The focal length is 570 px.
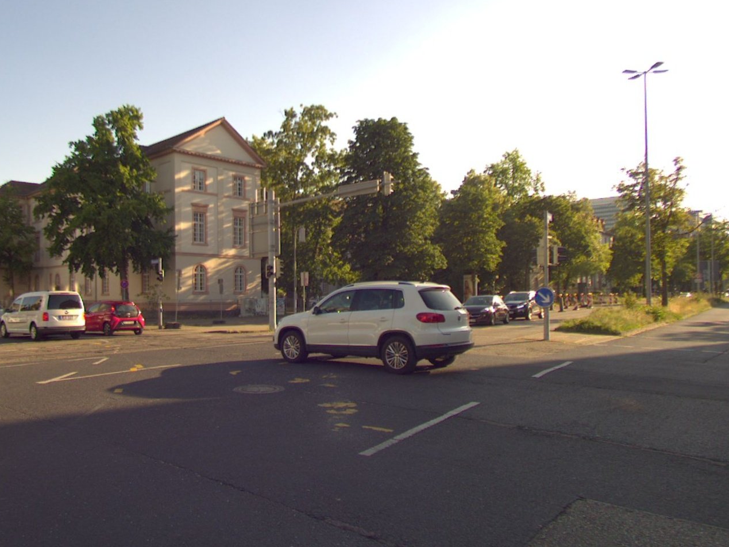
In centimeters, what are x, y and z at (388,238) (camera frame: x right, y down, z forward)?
(187, -278, 4809)

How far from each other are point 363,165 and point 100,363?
123ft

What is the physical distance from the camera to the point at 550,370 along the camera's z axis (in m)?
11.1

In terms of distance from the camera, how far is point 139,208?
37998 mm

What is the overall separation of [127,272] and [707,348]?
41948 mm

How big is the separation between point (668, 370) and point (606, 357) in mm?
2497

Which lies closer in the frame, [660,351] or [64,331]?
[660,351]

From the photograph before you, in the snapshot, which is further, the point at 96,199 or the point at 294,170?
the point at 294,170

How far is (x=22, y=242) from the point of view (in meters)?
59.6

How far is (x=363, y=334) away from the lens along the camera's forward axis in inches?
429

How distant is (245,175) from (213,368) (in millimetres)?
39505

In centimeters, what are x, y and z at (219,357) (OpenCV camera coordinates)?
(-343, 192, 1316)

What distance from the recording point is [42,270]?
57.2 m

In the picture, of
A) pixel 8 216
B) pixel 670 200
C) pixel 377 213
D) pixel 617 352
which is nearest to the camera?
pixel 617 352

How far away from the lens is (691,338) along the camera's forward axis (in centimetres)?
2012

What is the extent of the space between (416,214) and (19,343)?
3316cm

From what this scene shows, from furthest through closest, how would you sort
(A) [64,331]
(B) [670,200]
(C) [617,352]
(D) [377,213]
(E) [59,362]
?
(D) [377,213], (B) [670,200], (A) [64,331], (C) [617,352], (E) [59,362]

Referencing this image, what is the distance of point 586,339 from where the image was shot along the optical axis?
1848 cm

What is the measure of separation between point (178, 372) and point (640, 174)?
126 feet

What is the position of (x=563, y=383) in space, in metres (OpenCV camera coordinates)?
(3.12, 1.70, 9.58)

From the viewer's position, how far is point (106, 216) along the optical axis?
117 feet

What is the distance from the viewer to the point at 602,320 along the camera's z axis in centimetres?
2338

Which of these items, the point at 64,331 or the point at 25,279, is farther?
the point at 25,279
